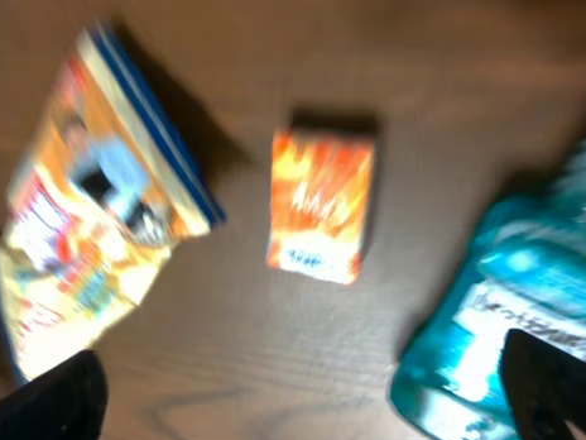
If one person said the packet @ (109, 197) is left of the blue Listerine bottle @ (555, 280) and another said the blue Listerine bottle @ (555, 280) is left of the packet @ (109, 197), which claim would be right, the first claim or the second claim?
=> the first claim
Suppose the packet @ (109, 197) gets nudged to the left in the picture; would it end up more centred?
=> no
